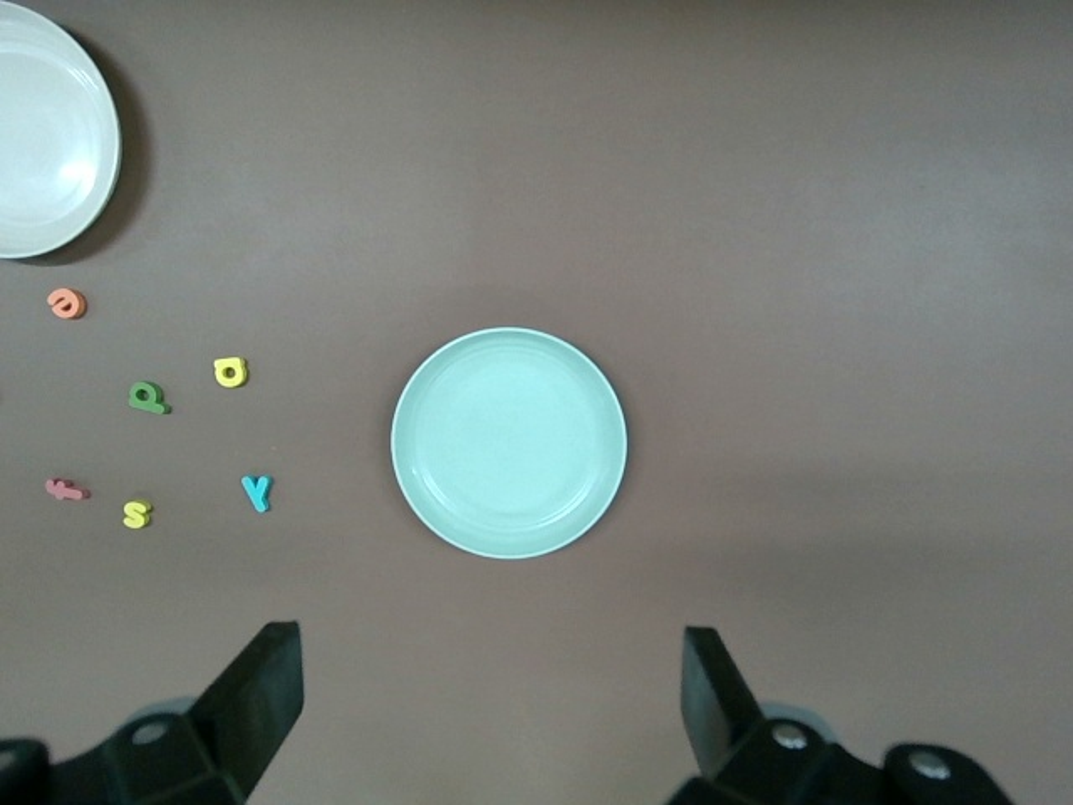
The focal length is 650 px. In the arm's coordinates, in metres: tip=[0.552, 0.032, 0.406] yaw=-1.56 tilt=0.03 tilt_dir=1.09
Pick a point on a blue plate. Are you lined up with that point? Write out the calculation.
Blue plate: at (508, 428)
Where the gripper would land: (536, 426)
Gap right in the picture ~ -0.024 m
Gap up in the picture ~ -0.002 m
Picture right, in the arm's axes = (cos(yaw), sin(yaw)) = (cos(-1.56), sin(-1.56)) = (0.011, -1.000)
Picture up, in the arm's axes = (-sin(yaw), cos(yaw)) = (1.000, 0.011)
Move = gap right * picture right + gap up * picture up = -0.024 * (0.011, -1.000) + (-0.002) * (1.000, 0.011) = (-0.002, 0.024) m
Target = tip + move = (0.552, 0.032) + (-0.002, 0.024) = (0.550, 0.056) m
Distance to move = sqrt((-0.002)**2 + 0.024**2) = 0.024 m
Lined up (within 0.02 m)? 0.024 >= 0.02, so no
